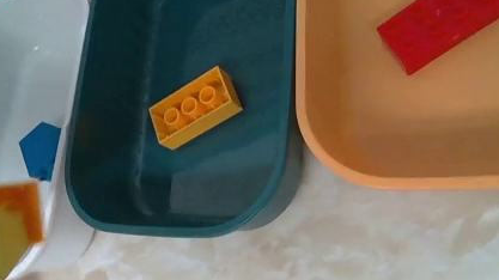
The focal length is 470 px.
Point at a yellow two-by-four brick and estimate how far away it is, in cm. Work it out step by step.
Pixel: (206, 102)
Opposite edges: (155, 131), (232, 86)
Apparent size = sqrt((232 - 155)**2 + (131 - 86)**2) = 89 px
Actual size ~ 6.7 cm
Distance from the camera = focal length * actual size / apparent size = 470 * 6.7 / 89 = 35.4 cm
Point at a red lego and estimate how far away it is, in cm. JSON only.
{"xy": [467, 2], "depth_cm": 26.6}
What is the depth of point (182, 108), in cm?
34.6
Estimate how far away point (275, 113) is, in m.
0.332
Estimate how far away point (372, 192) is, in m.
0.289
